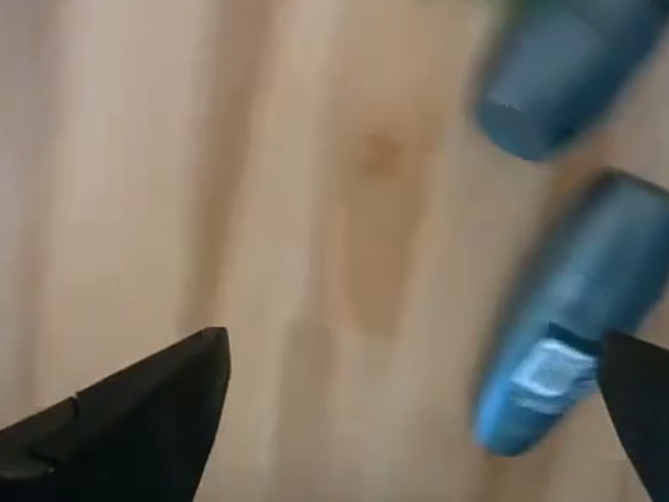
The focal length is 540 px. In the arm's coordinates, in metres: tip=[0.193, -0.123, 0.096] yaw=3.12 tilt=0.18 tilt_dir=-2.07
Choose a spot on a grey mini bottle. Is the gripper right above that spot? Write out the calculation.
Grey mini bottle: pixel (598, 14)
Where the gripper would land: (370, 254)
Gap right in the picture: about 0.068 m
Gap up in the picture: about 0.082 m
Picture right, in the arm's axes = (cos(yaw), sin(yaw)) = (cos(3.12), sin(3.12)) = (-1.000, 0.022)
Picture up, in the arm's axes = (-sin(yaw), cos(yaw)) = (-0.022, -1.000)
Move = gap right * picture right + gap up * picture up = 0.068 * (-1.000, 0.022) + 0.082 * (-0.022, -1.000) = (-0.070, -0.081) m
Target = tip + move = (0.193, -0.123) + (-0.070, -0.081) = (0.123, -0.204) m
Distance to move = sqrt((-0.070)^2 + (-0.081)^2) = 0.107 m
Lined up (within 0.02 m)? 0.107 >= 0.02, so no
